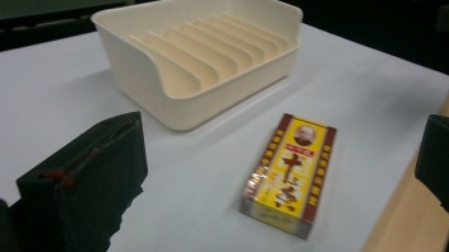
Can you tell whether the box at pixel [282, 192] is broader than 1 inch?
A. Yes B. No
A. Yes
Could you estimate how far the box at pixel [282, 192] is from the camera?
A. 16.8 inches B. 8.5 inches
B. 8.5 inches
